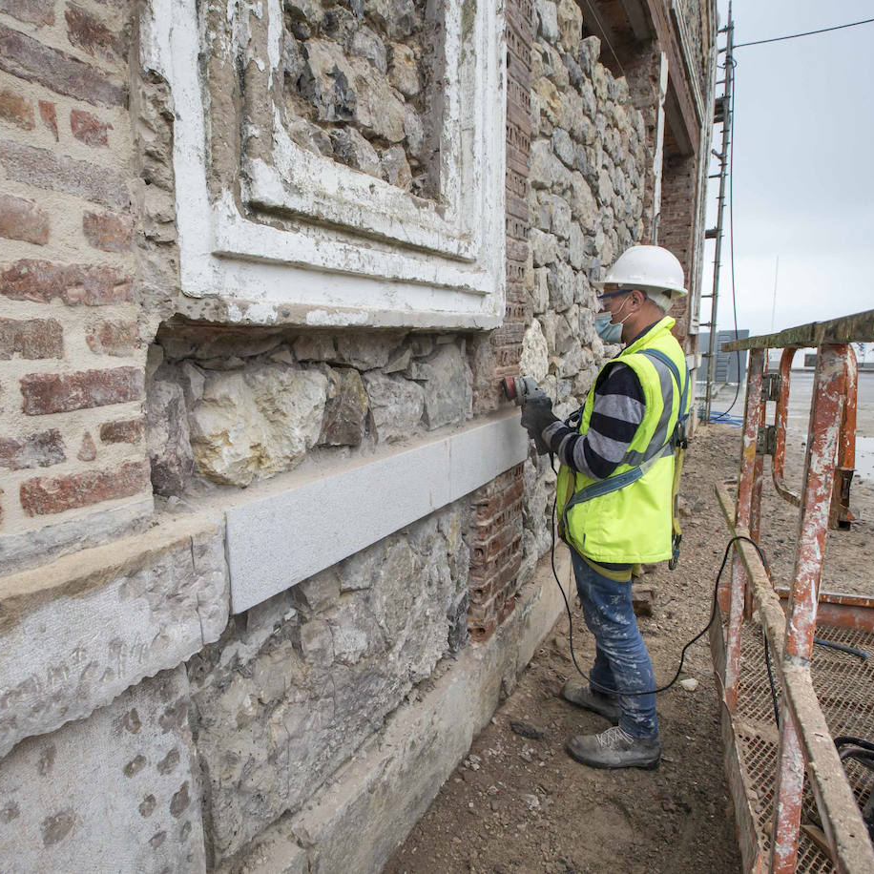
Estimate the camera's range to the construction worker at (620, 494).
[a] 135 cm [b] 436 cm [c] 242 cm
=> [c] 242 cm
Compute the real length of the construction worker at (620, 494).
[a] 741 cm [b] 170 cm [c] 355 cm [d] 1547 cm
=> [b] 170 cm
Can I get the width of the power tool at (522, 397)?
[a] 25 cm [b] 51 cm [c] 6 cm [d] 12 cm
=> [d] 12 cm
